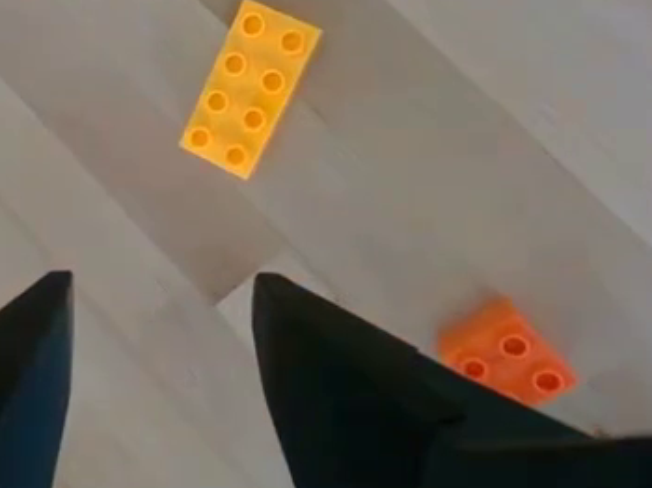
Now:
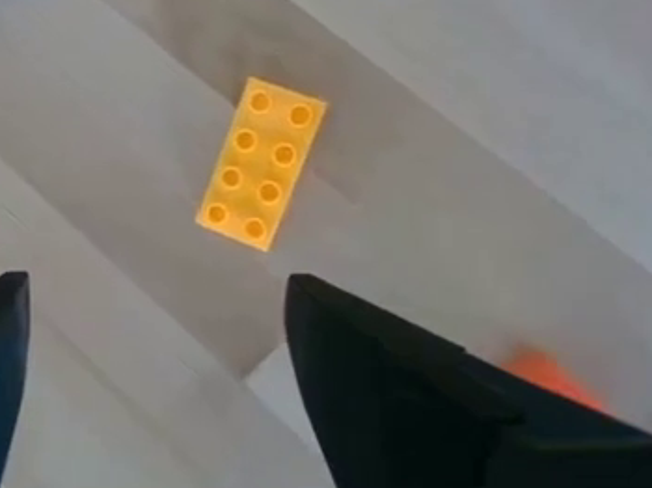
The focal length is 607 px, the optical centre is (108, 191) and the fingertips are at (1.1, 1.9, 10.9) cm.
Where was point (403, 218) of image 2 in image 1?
[385, 154]
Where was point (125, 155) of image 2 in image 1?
[115, 71]
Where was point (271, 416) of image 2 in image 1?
[238, 342]
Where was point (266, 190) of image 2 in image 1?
[250, 117]
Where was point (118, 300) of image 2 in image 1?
[99, 217]
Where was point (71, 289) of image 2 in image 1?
[54, 203]
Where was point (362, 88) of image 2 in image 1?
[360, 16]
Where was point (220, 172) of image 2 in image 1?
[207, 95]
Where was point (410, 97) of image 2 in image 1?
[407, 29]
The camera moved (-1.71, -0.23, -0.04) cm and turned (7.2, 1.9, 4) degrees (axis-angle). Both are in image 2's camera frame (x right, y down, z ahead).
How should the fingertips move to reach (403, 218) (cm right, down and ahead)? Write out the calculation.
In image 1: (385, 154)
Lens distortion: small
Without the rotation = (385, 154) rotated by (-7.2, -1.9, -4) degrees = (360, 212)
Parallax in x = 360 − 403 = -43 px
Pixels from centre = 360 − 108 = 252 px
Depth = (focal length × move right − pixels from centre × move ahead) ÷ parallax = (607 × (-1.71) − 252 × (-0.04)) ÷ (-43) = (-1037.97 − (-10.08)) ÷ (-43) = -1027.89 ÷ (-43) = 23.9 cm
Right of the camera = (x − centre x) × depth ÷ focal length = (403 − 108) × 23.9 ÷ 607 = 11.6 cm
Down from the camera = (y − centre y) × depth ÷ focal length = (218 − 191) × 23.9 ÷ 607 = 1.1 cm
Offset = (right, down, depth) − fingertips = (11.6, 1.1, 23.9) − (1.1, 1.9, 10.9) = (10.5, -0.8, 13.0) cm
Between the fingers? no
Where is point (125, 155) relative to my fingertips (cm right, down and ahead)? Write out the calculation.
In image 1: (115, 71)
Lens distortion: small
Without the rotation = (115, 71) rotated by (-7.2, -1.9, -4) degrees = (89, 149)
Parallax in x = 89 − 125 = -36 px
Pixels from centre = 89 − 108 = -19 px
Depth = (focal length × move right − pixels from centre × move ahead) ÷ parallax = (607 × (-1.71) − (-19) × (-0.04)) ÷ (-36) = (-1037.97 − 0.76) ÷ (-36) = -1038.73 ÷ (-36) = 28.9 cm
Right of the camera = (x − centre x) × depth ÷ focal length = (125 − 108) × 28.9 ÷ 607 = 0.8 cm
Down from the camera = (y − centre y) × depth ÷ focal length = (155 − 191) × 28.9 ÷ 607 = -1.7 cm
Offset = (right, down, depth) − fingertips = (0.8, -1.7, 28.9) − (1.1, 1.9, 10.9) = (-0.3, -3.6, 18.0) cm
Between the fingers? no
